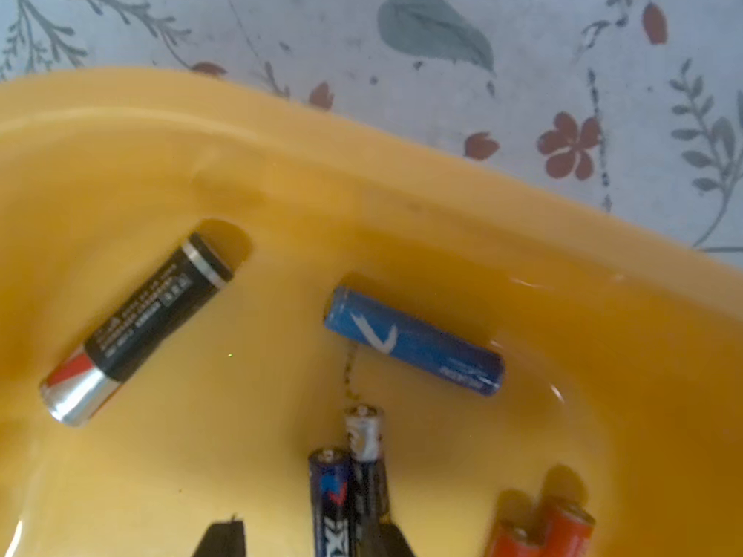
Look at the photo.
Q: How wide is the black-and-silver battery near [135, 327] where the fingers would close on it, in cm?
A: Somewhere near 1.2 cm.
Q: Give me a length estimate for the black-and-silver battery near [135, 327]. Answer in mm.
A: Roughly 50 mm.
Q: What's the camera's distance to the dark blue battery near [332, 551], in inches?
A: Approximately 4.5 in.
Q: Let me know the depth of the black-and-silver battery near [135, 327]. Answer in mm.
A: 113 mm from the camera.
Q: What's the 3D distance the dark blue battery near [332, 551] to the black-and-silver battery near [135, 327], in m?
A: approx 0.066 m
